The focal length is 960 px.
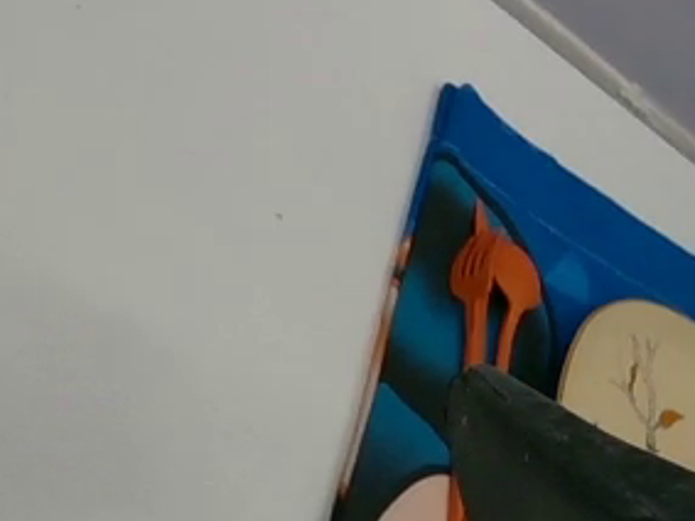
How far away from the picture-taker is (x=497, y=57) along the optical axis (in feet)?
2.001

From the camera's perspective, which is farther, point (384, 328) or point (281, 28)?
point (281, 28)

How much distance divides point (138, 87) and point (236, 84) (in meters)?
0.055

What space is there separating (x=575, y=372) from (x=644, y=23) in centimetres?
26.7

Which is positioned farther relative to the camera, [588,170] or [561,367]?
[588,170]

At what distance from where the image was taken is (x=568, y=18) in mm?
673

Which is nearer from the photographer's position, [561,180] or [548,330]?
[548,330]

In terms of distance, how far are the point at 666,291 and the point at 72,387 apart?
39.2 cm

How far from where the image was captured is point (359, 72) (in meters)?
0.531

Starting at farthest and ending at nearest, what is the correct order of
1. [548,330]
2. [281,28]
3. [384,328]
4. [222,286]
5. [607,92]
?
[607,92]
[548,330]
[281,28]
[384,328]
[222,286]

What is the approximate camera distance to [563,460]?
10.7 centimetres

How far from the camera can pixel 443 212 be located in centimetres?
52.6

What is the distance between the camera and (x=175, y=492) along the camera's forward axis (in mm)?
380

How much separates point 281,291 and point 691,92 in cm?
39.3

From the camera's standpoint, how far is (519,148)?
57.8 cm

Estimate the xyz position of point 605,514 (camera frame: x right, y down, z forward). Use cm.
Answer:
(2.4, 2.4, 9.5)

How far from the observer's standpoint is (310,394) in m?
0.437

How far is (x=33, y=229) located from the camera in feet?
1.249

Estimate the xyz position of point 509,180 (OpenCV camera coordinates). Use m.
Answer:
(0.091, -0.045, 0.566)

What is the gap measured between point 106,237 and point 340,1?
218mm

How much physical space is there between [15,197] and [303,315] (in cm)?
14.3

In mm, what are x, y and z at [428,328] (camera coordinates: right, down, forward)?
(39, 34, 490)

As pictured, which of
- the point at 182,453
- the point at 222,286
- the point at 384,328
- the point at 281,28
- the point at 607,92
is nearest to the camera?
the point at 182,453
